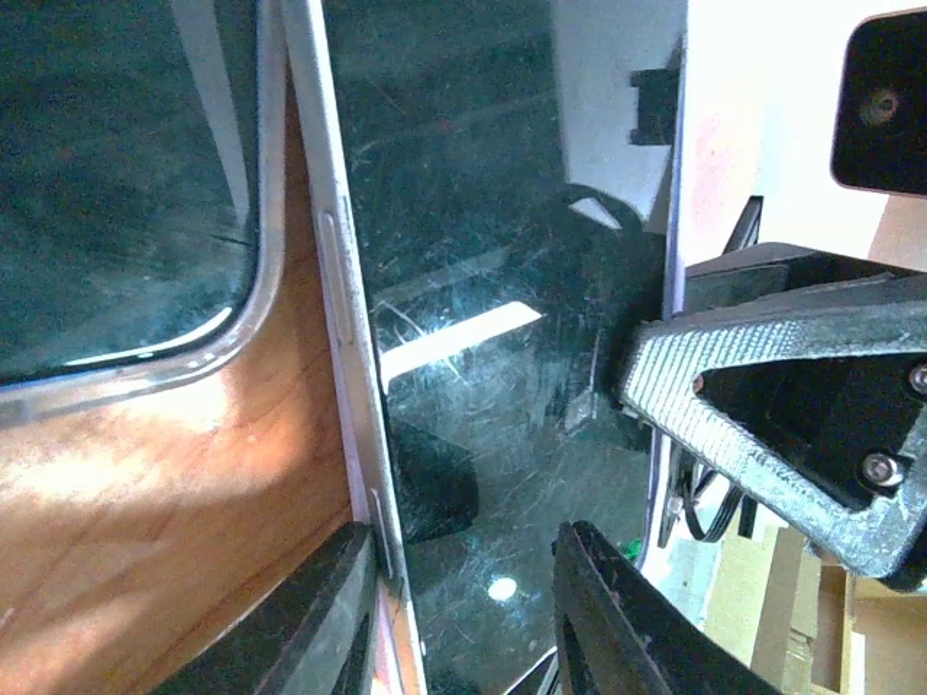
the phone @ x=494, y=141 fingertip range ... 6.6 centimetres
